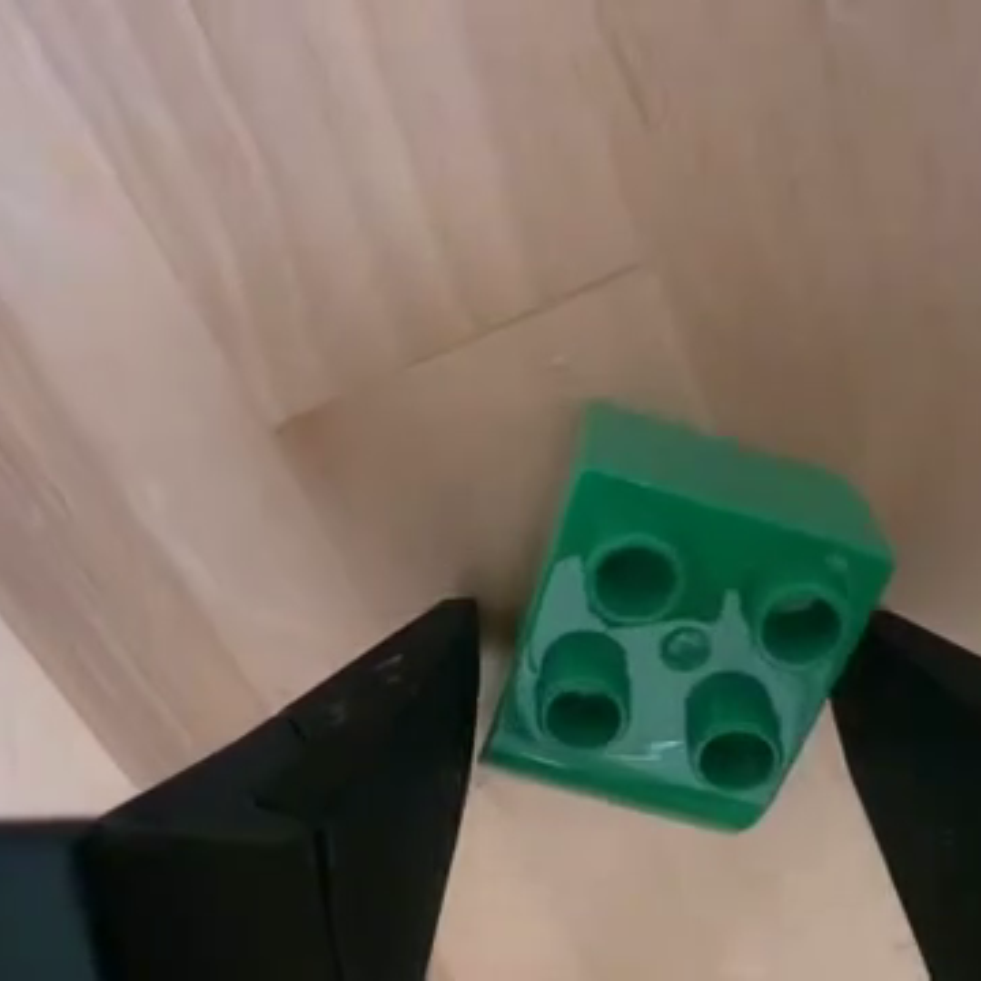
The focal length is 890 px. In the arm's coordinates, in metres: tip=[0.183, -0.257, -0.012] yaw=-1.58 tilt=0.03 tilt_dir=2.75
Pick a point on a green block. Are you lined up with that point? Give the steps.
Green block: at (688, 625)
Going straight down, the gripper lands at: (652, 653)
Error right in the image ≈ 0.002 m
Error up in the image ≈ 0.014 m
Image right, in the arm's axes = (cos(yaw), sin(yaw)) = (cos(-1.58), sin(-1.58)) = (-0.009, -1.000)
Image up, in the arm's axes = (-sin(yaw), cos(yaw)) = (1.000, -0.009)
Move = error right × image right + error up × image up = 0.002 × (-0.009, -1.000) + 0.014 × (1.000, -0.009) = (0.014, -0.002) m
New position = tip + move = (0.183, -0.257) + (0.014, -0.002) = (0.197, -0.259) m
Length of the move = √(0.014² + (-0.002)²) = 0.014 m
Lined up (within 0.02 m)? 0.014 < 0.02, so yes
